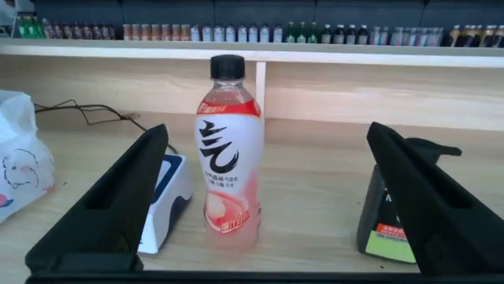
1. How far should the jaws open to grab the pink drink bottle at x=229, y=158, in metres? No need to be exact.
0.06m.
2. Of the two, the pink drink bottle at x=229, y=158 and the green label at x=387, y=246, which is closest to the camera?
The pink drink bottle.
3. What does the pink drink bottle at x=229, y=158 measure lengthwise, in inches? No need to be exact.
7in.
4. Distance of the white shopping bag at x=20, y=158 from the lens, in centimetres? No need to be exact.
36cm.
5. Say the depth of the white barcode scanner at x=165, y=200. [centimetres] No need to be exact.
30cm.
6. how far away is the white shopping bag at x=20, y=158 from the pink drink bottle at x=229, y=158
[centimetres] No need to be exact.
33cm.
